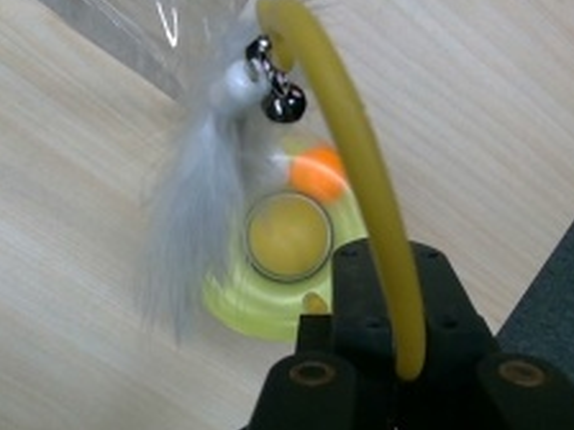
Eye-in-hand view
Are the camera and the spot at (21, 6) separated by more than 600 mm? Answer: no
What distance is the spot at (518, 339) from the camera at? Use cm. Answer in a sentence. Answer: Seen from the camera, the spot at (518, 339) lies at a depth of 101.4 cm.
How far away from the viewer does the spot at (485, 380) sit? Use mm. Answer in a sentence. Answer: In this image, the depth of the spot at (485, 380) is roughly 70 mm.
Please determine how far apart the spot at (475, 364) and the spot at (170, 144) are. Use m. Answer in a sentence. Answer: Measured in 3D, the distance from the spot at (475, 364) to the spot at (170, 144) is 0.250 m.
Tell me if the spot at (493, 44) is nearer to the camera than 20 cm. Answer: no
